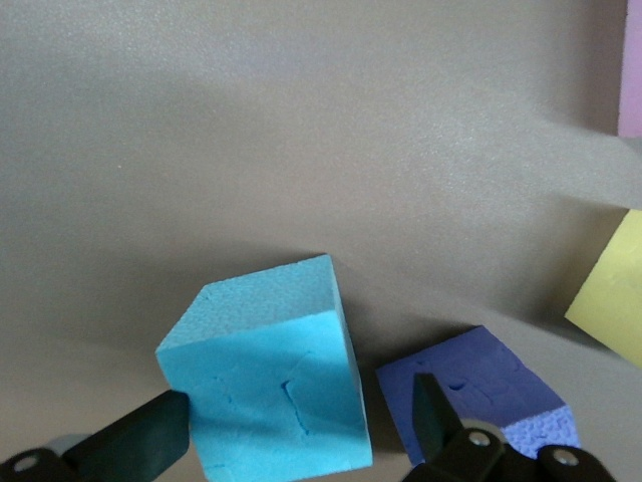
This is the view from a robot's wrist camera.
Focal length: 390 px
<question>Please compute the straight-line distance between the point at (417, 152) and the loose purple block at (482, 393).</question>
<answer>101 mm.</answer>
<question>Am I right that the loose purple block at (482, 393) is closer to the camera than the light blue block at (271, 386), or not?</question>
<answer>No.</answer>
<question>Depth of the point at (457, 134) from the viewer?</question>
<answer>165 mm.</answer>
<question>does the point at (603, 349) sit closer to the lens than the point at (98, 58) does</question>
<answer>No.</answer>
